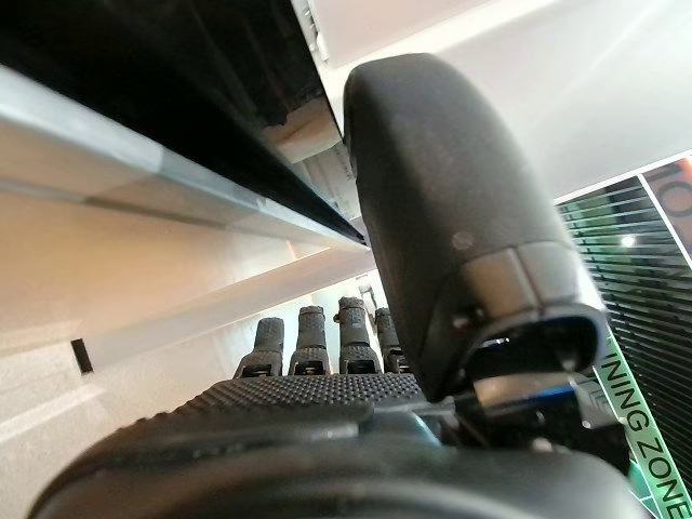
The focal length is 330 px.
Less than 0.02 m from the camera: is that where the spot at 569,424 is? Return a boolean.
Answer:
False
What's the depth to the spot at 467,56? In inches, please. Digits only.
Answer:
25.7
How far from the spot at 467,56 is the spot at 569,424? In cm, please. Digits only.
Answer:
76.6
